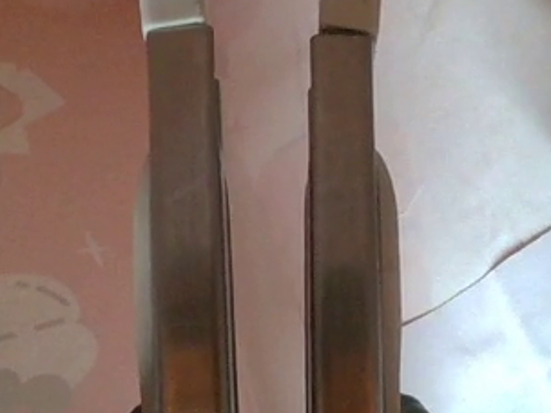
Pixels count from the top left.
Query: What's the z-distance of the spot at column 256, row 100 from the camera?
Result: Approx. 24.1 centimetres.
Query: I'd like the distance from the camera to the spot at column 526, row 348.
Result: Approx. 19.1 centimetres.
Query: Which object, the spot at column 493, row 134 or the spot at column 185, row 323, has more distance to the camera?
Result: The spot at column 493, row 134.
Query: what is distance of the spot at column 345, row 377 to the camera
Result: Approx. 7.1 centimetres.
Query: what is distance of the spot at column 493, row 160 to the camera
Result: Approx. 17.8 centimetres.
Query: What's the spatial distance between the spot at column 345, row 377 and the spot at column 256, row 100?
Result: Approx. 17.9 centimetres.
